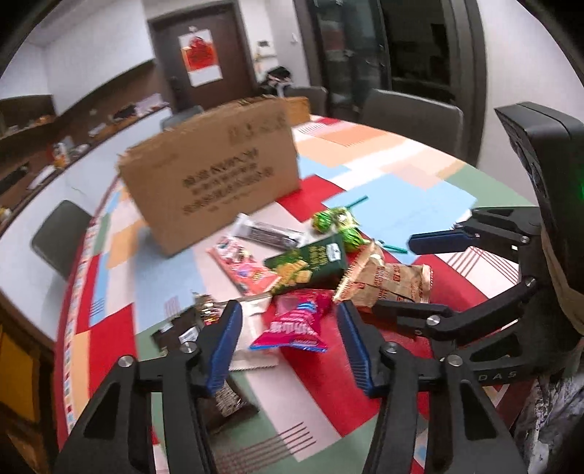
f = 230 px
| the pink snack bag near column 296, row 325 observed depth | 15.6 centimetres |
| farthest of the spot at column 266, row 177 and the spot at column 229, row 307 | the spot at column 266, row 177 |
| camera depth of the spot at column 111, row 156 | 139.1 centimetres |
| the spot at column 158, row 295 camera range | 24.5 centimetres |
